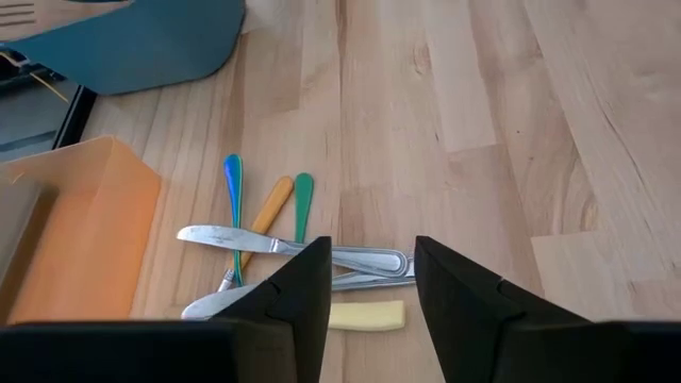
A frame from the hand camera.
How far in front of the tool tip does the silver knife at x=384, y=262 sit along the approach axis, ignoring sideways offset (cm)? 12.8 cm.
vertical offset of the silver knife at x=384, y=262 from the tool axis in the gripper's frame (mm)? 80 mm down.
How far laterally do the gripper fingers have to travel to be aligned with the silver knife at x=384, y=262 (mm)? 20 mm right.
